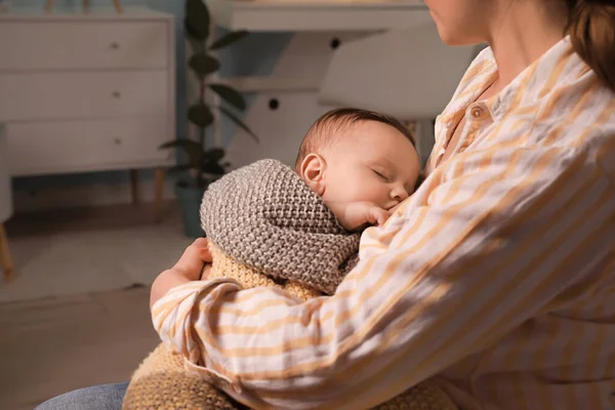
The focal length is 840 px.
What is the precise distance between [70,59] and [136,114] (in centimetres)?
37

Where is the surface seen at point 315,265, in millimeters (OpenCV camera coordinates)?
(8, 64, 883)

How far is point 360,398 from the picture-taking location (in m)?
0.75

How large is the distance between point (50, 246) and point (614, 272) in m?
3.12

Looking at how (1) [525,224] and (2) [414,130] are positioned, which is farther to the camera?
(2) [414,130]

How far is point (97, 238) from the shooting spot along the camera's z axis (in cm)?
366

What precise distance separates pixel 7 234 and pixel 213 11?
1.38 metres

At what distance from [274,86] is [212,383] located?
11.4 ft

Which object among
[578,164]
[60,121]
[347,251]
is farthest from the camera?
[60,121]

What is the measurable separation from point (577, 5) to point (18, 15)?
3059 millimetres

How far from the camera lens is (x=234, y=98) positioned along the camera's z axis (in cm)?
365

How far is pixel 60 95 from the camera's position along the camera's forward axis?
3.61 m

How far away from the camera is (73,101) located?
3639 mm

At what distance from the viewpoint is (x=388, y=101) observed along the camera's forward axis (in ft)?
10.1

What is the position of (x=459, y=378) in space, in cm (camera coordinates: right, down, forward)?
(15, 17, 83)

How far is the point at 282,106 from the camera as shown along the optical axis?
4301 mm

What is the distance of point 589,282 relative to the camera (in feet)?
2.48

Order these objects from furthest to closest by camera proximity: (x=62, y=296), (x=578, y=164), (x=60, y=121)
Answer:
(x=60, y=121) → (x=62, y=296) → (x=578, y=164)

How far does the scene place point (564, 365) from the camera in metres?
0.81

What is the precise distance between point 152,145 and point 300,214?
2.96 meters

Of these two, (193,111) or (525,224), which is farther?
(193,111)

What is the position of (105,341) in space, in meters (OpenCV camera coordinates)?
(-0.66, 0.44, 2.73)

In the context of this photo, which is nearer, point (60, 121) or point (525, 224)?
point (525, 224)
